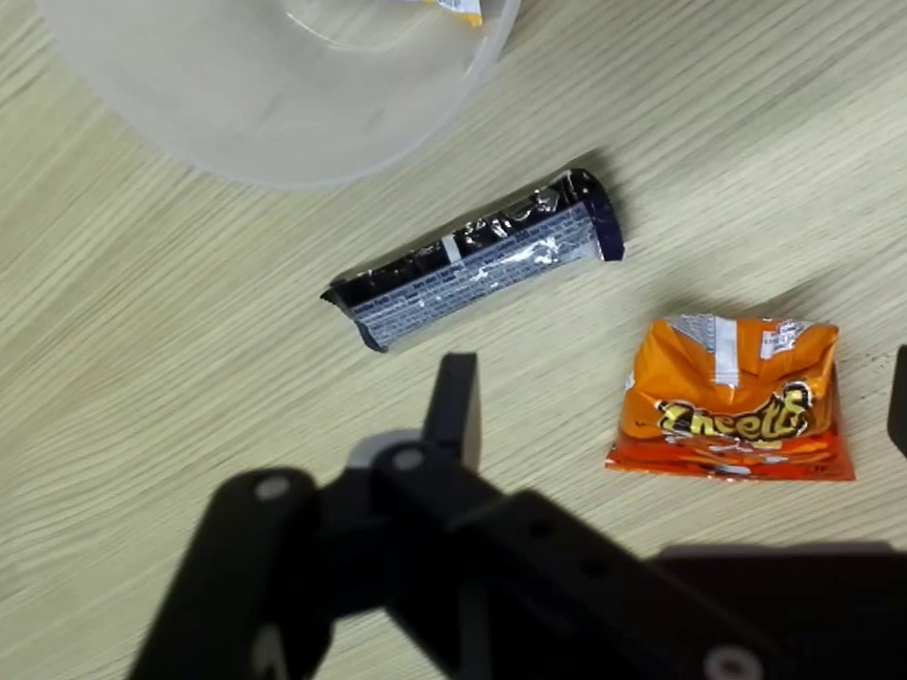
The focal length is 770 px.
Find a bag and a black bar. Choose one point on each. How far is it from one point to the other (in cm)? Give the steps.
Bag: at (734, 403), depth ≈ 33.7 cm
Black bar: at (481, 258), depth ≈ 36.3 cm
Offset across the image ≈ 13.0 cm
Depth offset = 36.3 - 33.7 = 2.6 cm
Straight-line distance = sqrt(offset across the image^2 + depth offset^2) = sqrt(13.0^2 + 2.6^2) = 13.3 cm
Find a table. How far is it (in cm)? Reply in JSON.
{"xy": [94, 396], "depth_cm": 47.6}
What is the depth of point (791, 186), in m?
0.342
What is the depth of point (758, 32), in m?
0.323
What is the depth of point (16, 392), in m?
0.490
